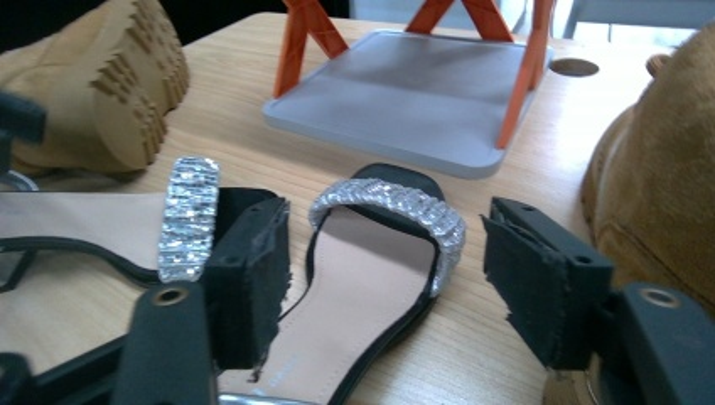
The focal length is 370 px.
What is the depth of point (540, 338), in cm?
7.9
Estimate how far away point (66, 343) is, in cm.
21.2
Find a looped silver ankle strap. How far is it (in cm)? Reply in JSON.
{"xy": [193, 189], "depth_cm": 23.7}
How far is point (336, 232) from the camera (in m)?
0.235
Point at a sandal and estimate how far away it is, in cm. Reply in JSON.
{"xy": [388, 238], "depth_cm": 22.7}
